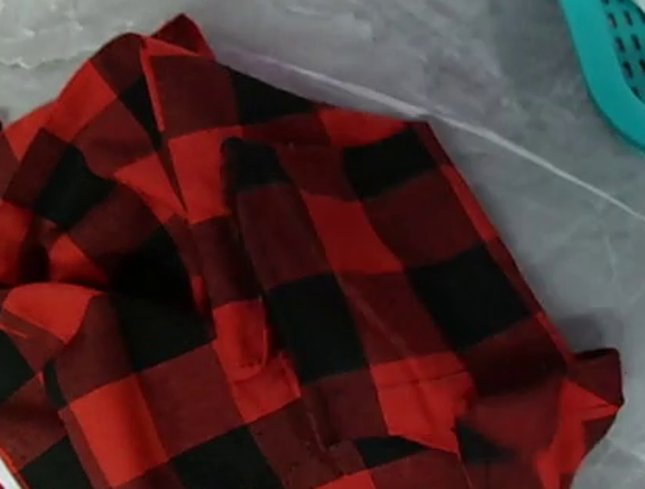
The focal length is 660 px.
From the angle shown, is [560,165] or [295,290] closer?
[295,290]

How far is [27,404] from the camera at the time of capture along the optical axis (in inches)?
10.82

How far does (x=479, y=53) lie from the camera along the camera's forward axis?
12.42 inches

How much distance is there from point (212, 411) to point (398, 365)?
83 mm

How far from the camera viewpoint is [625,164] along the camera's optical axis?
0.285m

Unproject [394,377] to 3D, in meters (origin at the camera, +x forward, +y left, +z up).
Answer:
(0.249, -0.027, -0.051)

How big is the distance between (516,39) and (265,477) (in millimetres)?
241

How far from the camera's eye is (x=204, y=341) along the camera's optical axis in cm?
27.9

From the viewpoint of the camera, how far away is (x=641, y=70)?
0.955 ft

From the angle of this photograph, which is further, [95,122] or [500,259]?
[95,122]

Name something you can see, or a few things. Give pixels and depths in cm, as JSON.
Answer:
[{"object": "shirt", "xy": [250, 348], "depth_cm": 26.9}]

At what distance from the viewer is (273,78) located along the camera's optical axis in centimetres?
33.9

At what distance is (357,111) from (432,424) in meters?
0.147

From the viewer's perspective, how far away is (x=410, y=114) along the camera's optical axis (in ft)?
1.038

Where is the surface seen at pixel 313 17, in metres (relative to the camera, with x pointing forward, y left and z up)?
(0.343, 0.007, 0.122)

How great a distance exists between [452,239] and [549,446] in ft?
0.325

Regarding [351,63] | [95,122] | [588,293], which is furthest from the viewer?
[351,63]

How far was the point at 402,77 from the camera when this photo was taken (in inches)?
12.69
